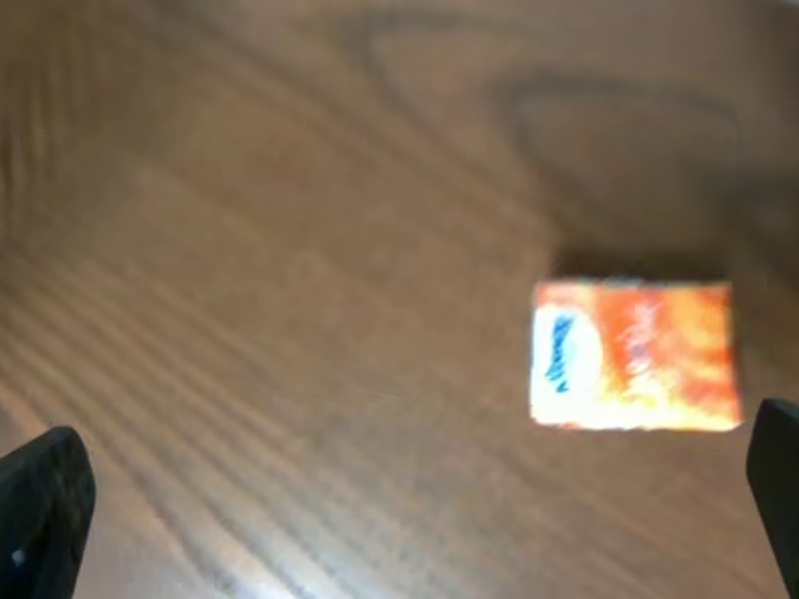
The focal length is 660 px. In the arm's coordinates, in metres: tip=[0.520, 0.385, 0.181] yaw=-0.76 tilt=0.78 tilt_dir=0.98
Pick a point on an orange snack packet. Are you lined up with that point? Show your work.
Orange snack packet: at (632, 349)
Going straight down, the gripper lands at: (479, 469)
Gap right in the image ≈ 0.061 m
Gap up in the image ≈ 0.044 m
Image right, in the arm's axes = (cos(yaw), sin(yaw)) = (cos(-0.76), sin(-0.76)) = (0.725, -0.689)
Image up, in the arm's axes = (-sin(yaw), cos(yaw)) = (0.689, 0.725)
Move = gap right · image right + gap up · image up = 0.061 · (0.725, -0.689) + 0.044 · (0.689, 0.725) = (0.075, -0.010) m
Goal = tip + move = (0.520, 0.385) + (0.075, -0.010) = (0.595, 0.375) m
Distance to move = √(0.075² + (-0.010)²) = 0.076 m
Lined up (within 0.02 m)? 0.076 ≥ 0.02, so no
